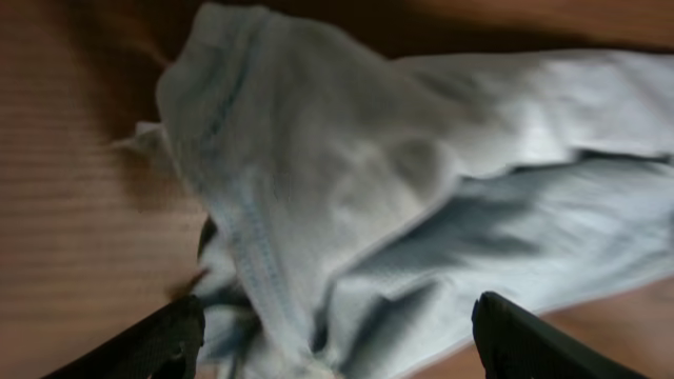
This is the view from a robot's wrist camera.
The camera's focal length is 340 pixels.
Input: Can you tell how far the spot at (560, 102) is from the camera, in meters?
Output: It's 0.126 meters away.
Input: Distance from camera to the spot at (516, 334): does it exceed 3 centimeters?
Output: yes
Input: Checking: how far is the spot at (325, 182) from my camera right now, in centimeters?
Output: That's 9.7 centimeters.
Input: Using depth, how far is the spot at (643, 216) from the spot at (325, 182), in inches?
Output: About 6.6 inches apart.
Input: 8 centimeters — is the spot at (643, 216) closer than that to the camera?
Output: no
